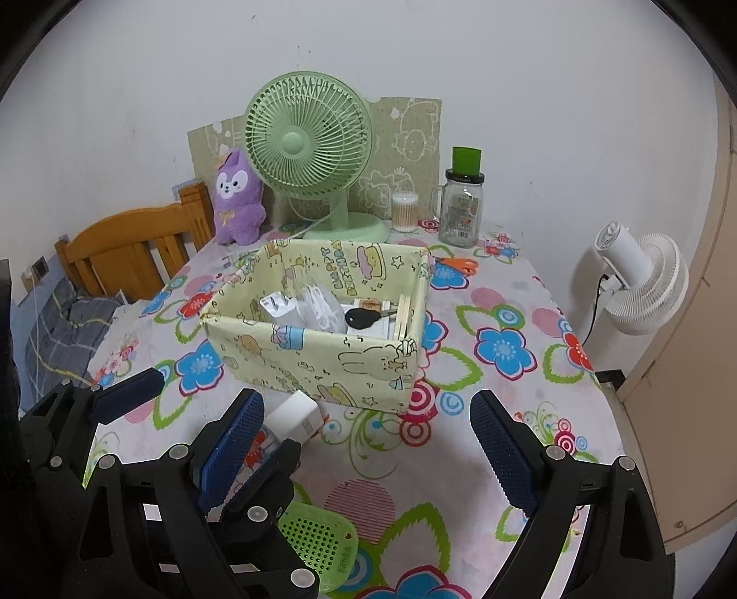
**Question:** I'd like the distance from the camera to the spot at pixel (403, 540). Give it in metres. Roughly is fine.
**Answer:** 0.17 metres

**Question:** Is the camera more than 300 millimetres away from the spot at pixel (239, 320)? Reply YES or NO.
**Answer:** NO

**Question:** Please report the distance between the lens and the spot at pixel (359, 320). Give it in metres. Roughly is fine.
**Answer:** 0.31 metres

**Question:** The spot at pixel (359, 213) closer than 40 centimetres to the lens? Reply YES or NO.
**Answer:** NO

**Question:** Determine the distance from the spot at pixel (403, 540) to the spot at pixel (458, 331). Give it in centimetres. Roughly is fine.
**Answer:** 25 centimetres

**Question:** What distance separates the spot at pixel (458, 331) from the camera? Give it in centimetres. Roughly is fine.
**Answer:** 34 centimetres

